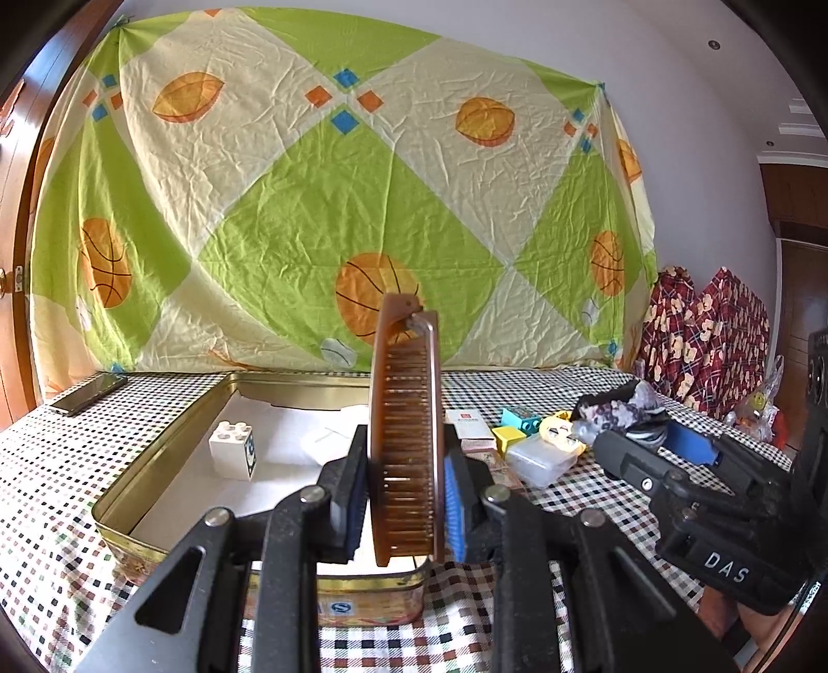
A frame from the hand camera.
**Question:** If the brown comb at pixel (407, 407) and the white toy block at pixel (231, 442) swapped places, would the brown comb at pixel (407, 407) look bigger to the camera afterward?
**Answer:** no

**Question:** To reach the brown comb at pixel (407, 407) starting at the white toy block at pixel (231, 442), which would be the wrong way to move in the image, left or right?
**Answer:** left

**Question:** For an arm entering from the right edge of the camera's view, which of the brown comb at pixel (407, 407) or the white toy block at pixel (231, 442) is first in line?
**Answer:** the brown comb

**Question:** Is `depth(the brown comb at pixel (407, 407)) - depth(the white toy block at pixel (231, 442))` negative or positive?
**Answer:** negative

